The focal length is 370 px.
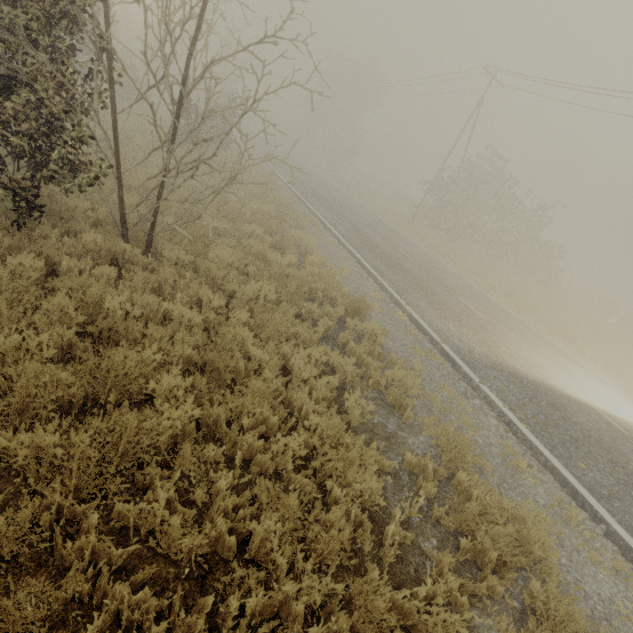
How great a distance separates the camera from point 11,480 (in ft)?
11.1

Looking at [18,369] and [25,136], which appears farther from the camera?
[25,136]

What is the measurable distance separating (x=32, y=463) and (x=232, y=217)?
9694mm

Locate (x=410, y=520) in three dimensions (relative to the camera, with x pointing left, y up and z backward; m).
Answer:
(-1.16, -2.49, -4.64)

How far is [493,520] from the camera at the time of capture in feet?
14.9

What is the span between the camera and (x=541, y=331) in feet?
51.3

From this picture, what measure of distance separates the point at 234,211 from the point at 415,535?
33.1 ft

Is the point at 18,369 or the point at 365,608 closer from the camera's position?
the point at 365,608

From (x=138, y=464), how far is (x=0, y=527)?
1301 millimetres

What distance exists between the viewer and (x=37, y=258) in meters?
5.78

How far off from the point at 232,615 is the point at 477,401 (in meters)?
6.30

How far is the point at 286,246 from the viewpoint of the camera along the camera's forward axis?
1118 cm

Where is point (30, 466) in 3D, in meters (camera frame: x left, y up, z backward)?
(2.48, -1.29, -3.21)

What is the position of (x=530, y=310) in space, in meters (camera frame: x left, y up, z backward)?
(-10.78, 0.38, -18.52)

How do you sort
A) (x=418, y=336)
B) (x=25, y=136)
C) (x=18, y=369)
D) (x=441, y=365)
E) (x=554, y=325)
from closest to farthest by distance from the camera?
(x=18, y=369), (x=25, y=136), (x=441, y=365), (x=418, y=336), (x=554, y=325)

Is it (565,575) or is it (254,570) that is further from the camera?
(565,575)

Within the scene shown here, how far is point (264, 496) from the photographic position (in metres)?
3.69

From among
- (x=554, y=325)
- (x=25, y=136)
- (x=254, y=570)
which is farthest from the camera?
(x=554, y=325)

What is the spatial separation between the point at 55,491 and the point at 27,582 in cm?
62
